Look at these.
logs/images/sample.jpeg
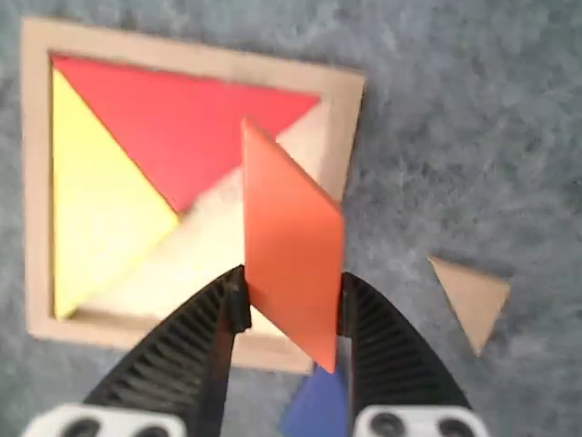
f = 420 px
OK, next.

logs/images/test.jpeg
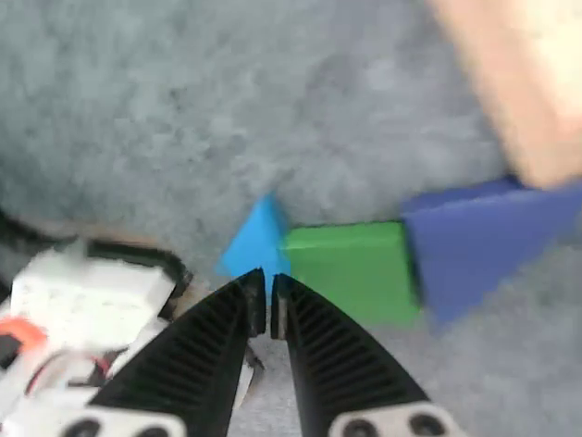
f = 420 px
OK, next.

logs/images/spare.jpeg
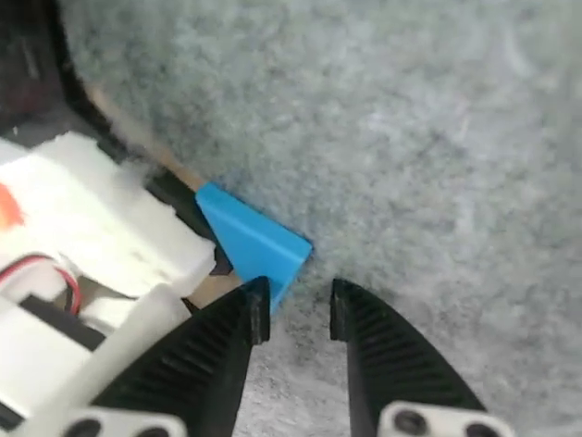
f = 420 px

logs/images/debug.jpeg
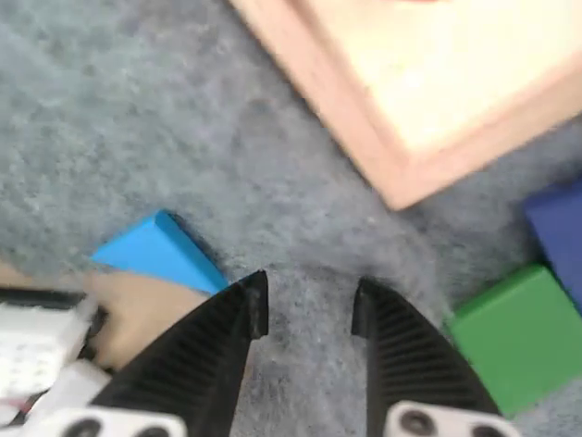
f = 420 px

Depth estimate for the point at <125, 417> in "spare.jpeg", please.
2.9 inches
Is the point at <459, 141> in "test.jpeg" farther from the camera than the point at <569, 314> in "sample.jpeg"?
no
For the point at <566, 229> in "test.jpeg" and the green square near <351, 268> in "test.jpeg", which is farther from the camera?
the green square near <351, 268> in "test.jpeg"
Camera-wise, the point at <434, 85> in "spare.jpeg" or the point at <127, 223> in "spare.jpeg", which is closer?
the point at <434, 85> in "spare.jpeg"
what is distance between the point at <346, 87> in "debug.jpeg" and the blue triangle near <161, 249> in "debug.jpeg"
3.1 inches
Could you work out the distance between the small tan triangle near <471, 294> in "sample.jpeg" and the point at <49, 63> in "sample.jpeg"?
7.3 inches
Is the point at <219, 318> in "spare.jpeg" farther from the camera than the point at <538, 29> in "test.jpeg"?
yes
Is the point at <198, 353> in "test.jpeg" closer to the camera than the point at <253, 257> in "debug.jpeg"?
yes
